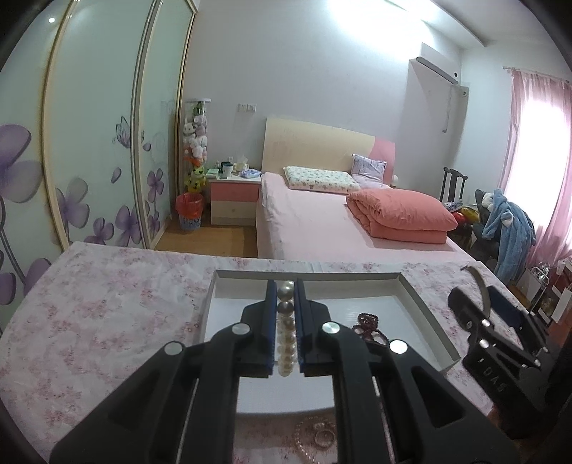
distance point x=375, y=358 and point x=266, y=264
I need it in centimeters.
33.8 centimeters.

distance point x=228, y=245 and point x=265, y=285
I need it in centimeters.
151.5 centimeters.

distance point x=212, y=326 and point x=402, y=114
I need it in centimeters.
279.5 centimeters.

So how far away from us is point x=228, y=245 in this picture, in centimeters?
177.6 centimeters.

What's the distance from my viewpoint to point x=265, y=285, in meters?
0.327 meters.

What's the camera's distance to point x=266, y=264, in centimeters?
39.7 centimeters.

